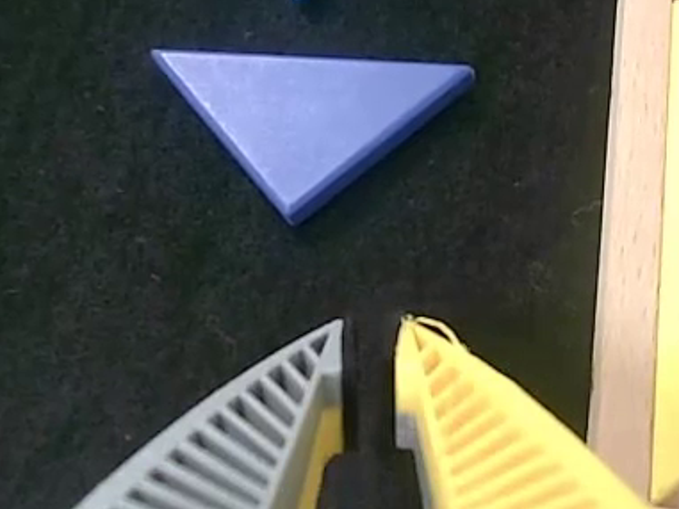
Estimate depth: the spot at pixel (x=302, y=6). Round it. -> 0.17 m
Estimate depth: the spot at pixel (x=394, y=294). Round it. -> 0.16 m
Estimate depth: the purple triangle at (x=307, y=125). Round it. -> 0.16 m
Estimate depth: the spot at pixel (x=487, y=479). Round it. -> 0.10 m
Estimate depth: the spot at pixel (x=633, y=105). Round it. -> 0.15 m
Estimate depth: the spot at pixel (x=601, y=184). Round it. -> 0.16 m
